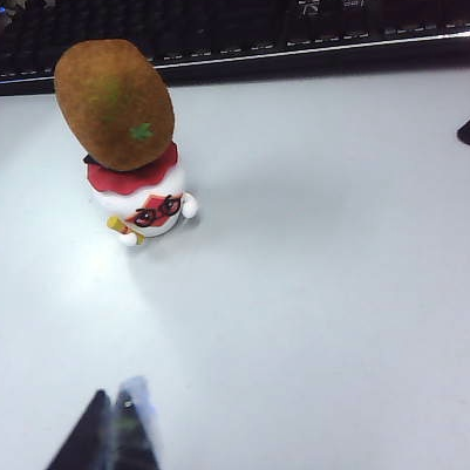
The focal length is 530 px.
width of the kiwi in scene:
4.8 cm.
